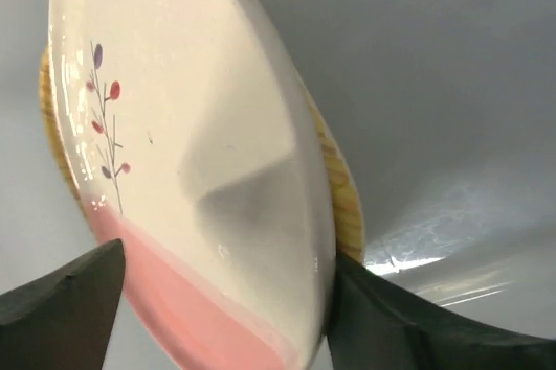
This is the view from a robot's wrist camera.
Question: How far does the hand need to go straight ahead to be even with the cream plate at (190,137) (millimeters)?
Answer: 31 millimeters more.

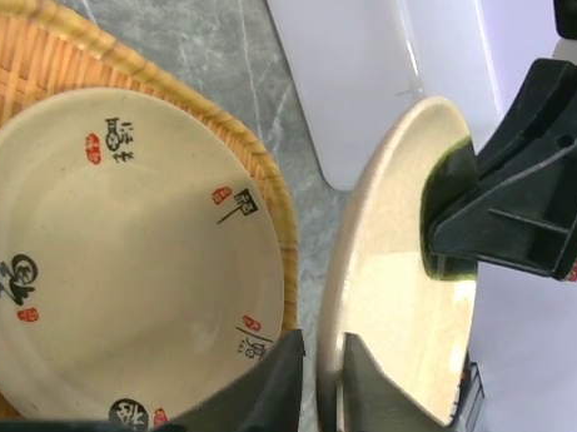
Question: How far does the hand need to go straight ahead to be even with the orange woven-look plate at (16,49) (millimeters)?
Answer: 92 millimeters more.

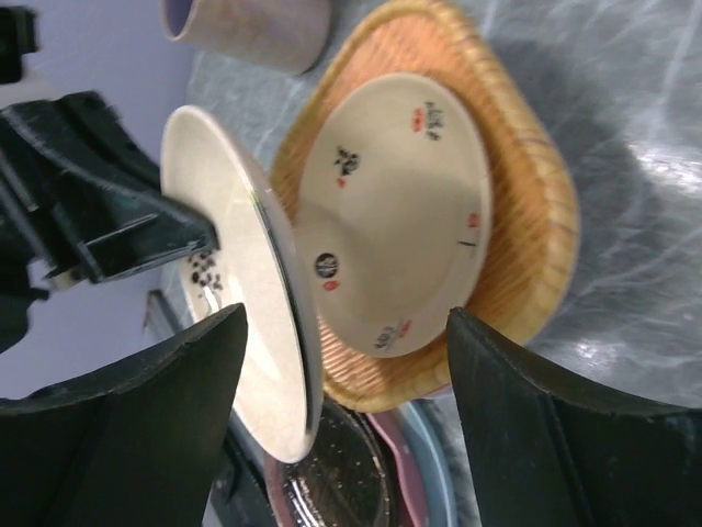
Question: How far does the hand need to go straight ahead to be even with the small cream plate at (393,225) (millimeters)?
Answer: 86 millimeters more.

